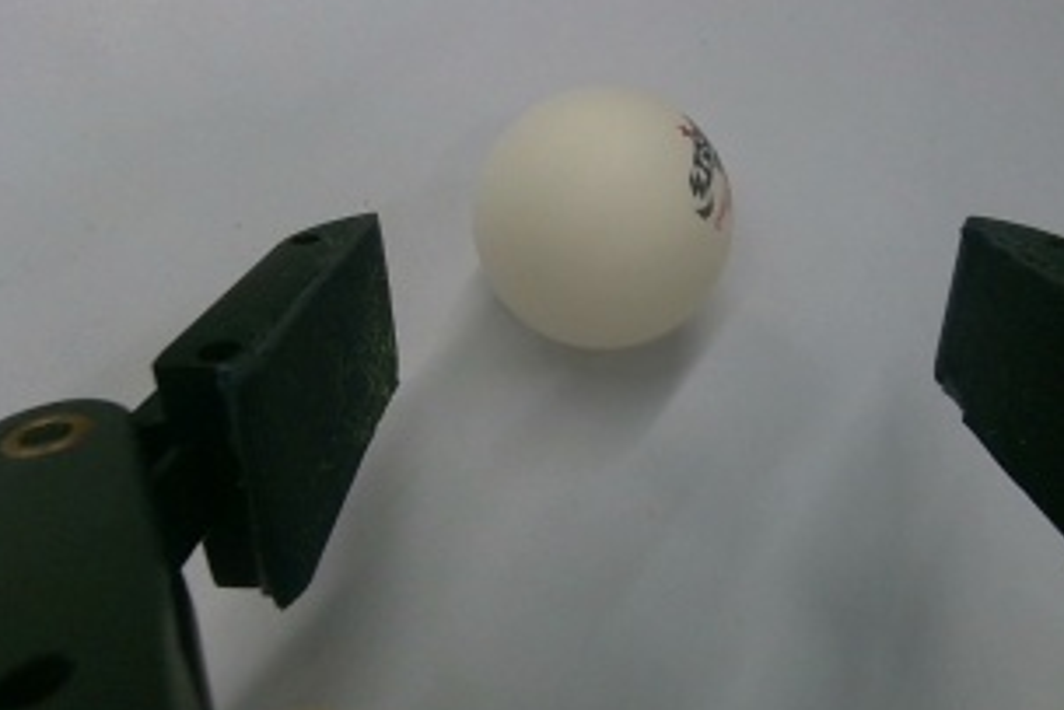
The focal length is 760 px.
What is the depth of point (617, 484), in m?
0.120
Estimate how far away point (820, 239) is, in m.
0.151
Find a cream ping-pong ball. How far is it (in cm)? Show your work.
Position in the image: (607, 194)
Edges: (602, 89), (602, 348)
Span in pixels = 348 - 89 = 259 px
Real span ≈ 3.7 cm
Depth = focal length * real span / span in pixels = 760 * 3.7 / 259 = 10.9 cm
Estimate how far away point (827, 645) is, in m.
0.114
